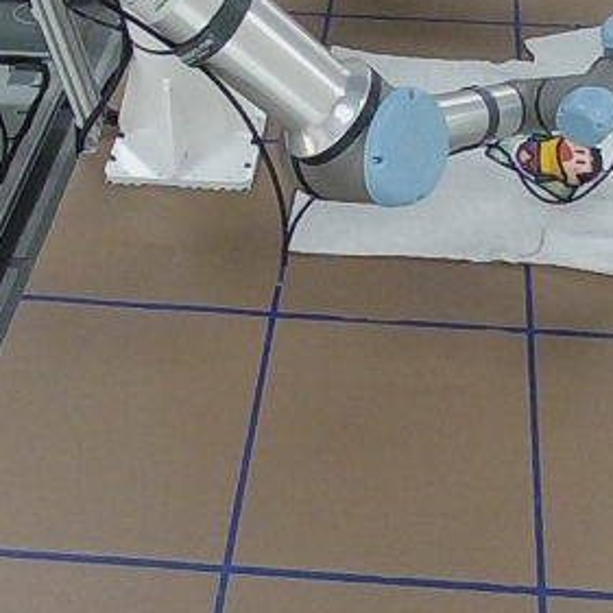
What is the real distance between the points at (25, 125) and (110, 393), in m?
1.780
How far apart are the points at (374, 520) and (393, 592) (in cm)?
10.0
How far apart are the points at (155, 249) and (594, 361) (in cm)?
72.9
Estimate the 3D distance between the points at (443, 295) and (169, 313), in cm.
43.2
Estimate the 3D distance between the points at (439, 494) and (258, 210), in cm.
60.0
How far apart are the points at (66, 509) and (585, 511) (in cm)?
68.8
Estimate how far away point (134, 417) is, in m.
1.151
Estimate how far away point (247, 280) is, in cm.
129.6
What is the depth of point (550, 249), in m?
1.310
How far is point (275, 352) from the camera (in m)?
1.218
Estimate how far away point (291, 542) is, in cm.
104.4
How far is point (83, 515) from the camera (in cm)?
106.3
